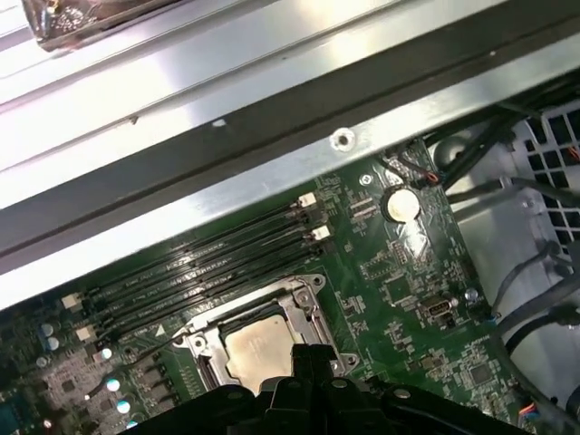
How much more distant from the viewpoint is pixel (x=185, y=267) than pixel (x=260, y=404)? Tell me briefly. 114 millimeters behind.
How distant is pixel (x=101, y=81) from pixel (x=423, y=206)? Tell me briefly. That's roughly 231 millimeters.
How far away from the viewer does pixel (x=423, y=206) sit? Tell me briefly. Pixel (x=423, y=206) sits about 231 millimeters away.
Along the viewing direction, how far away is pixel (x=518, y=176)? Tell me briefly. 250 millimeters.
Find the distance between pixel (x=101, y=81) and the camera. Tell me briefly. About 243 millimeters from the camera.
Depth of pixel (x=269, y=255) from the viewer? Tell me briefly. Maybe 225 millimeters.
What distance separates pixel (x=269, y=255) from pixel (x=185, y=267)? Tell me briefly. ~53 millimeters
